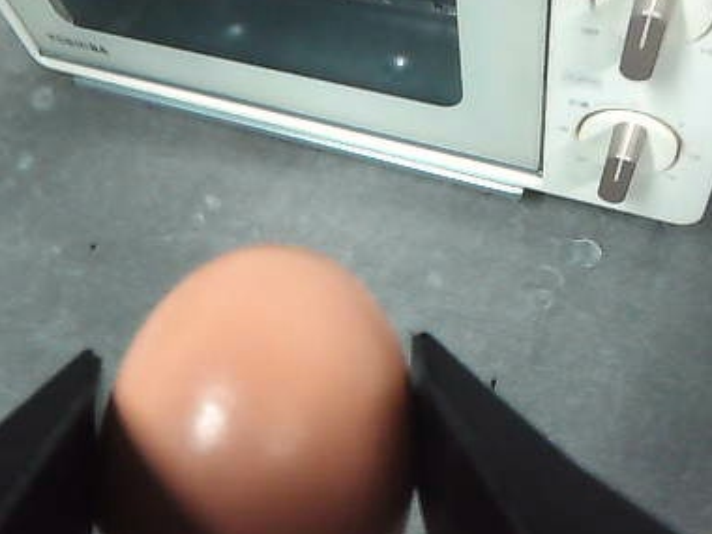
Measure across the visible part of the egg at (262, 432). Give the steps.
Actual size ≈ 3.8 cm
Opposite edges: (102, 432), (407, 432)
Apparent size = 407 - 102 = 305 px
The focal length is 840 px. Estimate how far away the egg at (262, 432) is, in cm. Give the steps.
Depth = focal length · actual size / apparent size = 840 · 3.8 / 305 = 10.5 cm
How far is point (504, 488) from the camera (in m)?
0.081
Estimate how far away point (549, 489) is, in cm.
8.1
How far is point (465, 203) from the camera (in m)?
0.416
